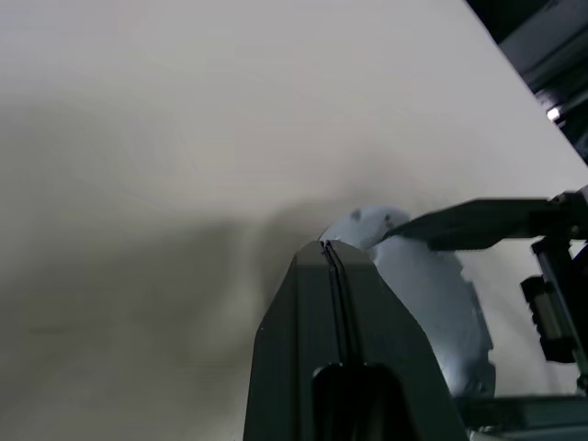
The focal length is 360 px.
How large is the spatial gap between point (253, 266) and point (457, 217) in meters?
0.084

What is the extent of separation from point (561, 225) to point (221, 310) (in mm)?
152

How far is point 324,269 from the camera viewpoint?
0.075m

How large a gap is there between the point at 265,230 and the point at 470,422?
100 millimetres

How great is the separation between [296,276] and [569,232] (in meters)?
0.148

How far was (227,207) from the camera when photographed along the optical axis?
0.148m

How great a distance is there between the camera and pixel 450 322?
0.463 feet

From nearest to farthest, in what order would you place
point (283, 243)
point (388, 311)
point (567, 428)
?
point (388, 311)
point (567, 428)
point (283, 243)

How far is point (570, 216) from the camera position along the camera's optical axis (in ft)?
0.518

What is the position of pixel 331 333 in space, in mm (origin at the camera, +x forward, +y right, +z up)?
(62, 6, -19)

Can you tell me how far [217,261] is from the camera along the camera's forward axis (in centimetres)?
13.6

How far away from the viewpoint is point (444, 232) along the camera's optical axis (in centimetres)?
14.6

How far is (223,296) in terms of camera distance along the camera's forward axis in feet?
0.433

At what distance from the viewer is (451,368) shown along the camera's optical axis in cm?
13.0

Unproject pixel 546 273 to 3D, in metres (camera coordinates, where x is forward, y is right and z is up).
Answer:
(0.164, 0.115, -0.024)

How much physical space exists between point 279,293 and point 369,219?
0.091 meters

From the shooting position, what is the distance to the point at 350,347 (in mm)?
60

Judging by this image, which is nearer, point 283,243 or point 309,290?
point 309,290

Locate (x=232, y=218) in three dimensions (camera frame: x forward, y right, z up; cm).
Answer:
(14.8, -2.5, 0.1)

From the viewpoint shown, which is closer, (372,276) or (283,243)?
(372,276)

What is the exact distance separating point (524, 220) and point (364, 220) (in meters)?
0.068

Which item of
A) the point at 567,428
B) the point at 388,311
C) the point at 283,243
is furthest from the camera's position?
the point at 283,243

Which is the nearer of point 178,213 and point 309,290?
point 309,290
